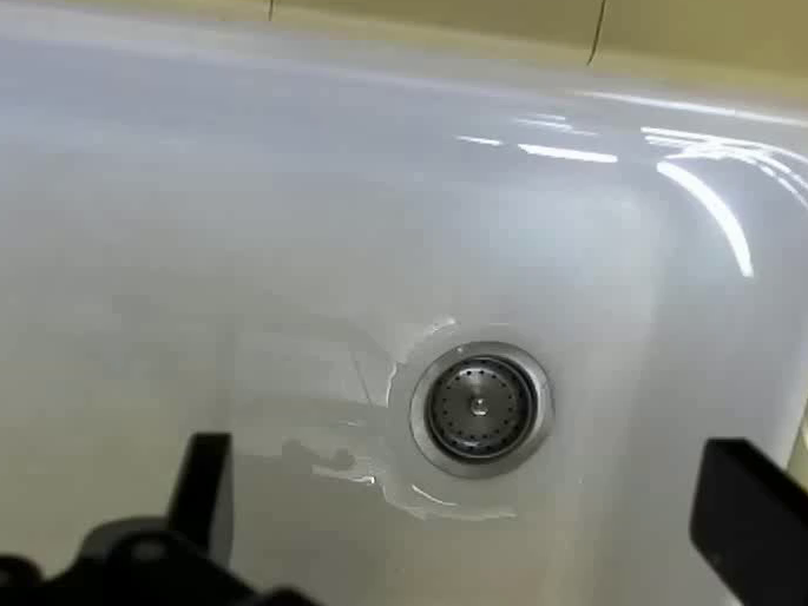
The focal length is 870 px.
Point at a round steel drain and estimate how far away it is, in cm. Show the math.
Position in the image: (483, 407)
Edges: (411, 410), (551, 410)
Size in the image = 551 - 411 = 140 px
True size ≈ 11.0 cm
Depth = focal length × true size / size in the image = 870 × 11.0 / 140 = 68.4 cm
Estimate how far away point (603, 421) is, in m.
0.671
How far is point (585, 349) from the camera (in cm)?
65.8
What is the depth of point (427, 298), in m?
0.645
